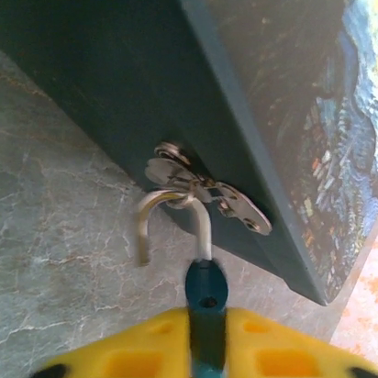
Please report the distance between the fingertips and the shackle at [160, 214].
0.074 m
